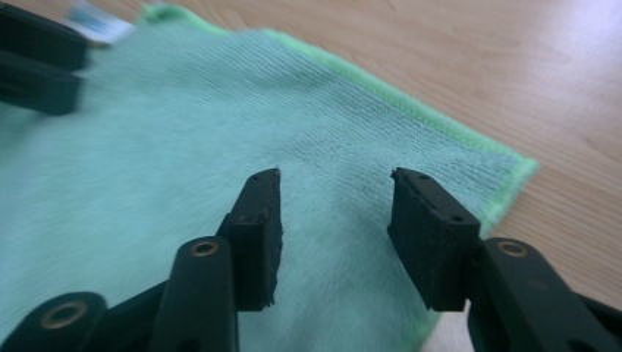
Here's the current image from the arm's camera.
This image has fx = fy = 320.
Find the depth of the fabric near (182, 147). 149 mm
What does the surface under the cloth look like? It is light brown with a wood grain pattern.
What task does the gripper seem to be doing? Probably picking up or folding a cloth
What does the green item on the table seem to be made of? Soft woven or knitted fabric
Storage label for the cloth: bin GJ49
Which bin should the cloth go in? Bin GJ49
